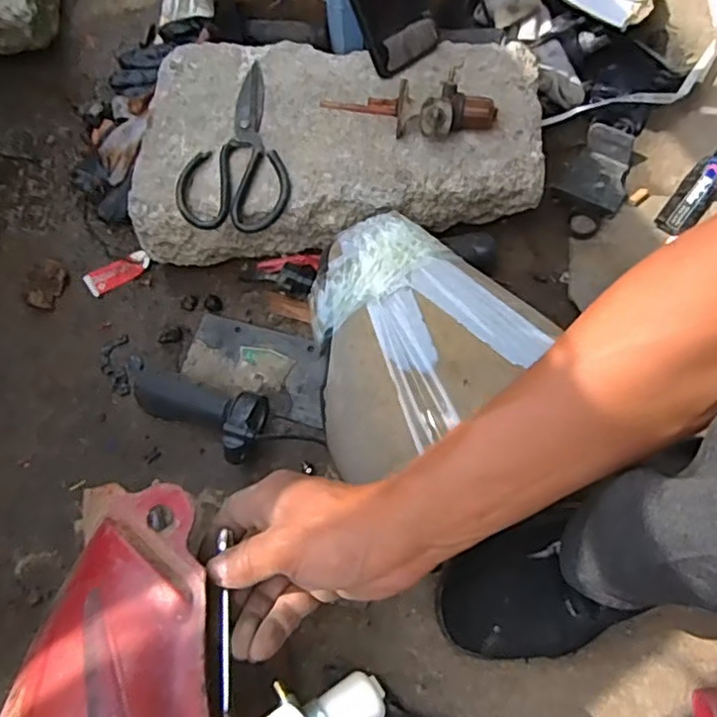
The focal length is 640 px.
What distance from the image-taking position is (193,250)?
2.202ft

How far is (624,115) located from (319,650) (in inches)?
26.67

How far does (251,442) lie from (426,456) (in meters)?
0.269

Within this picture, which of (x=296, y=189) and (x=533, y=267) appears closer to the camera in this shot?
(x=296, y=189)

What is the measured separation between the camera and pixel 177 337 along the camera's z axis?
68.4cm

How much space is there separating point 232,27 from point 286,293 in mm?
359

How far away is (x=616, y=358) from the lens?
1.078 feet

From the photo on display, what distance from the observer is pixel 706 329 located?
1.021ft

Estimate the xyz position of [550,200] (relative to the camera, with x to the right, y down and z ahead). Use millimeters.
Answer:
(219, -180, 717)

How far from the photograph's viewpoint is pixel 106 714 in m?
0.321

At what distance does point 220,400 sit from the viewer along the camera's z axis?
0.617m

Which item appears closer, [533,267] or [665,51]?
[533,267]

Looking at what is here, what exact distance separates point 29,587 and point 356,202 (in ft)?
1.562

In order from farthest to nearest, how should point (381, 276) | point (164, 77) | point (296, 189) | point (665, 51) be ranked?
point (665, 51) > point (164, 77) > point (296, 189) > point (381, 276)

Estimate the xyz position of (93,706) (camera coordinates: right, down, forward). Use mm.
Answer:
(-132, 174, 323)

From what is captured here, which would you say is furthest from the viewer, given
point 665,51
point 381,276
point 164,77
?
point 665,51

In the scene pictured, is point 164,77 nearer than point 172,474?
No

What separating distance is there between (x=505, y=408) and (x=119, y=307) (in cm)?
50.4

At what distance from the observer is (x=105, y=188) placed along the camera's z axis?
756 mm

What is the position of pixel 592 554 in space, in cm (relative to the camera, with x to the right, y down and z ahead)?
(14.0, 11.6, 37.5)

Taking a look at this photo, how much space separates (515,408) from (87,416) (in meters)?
0.478

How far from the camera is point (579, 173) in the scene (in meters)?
0.730

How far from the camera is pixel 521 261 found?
2.321ft
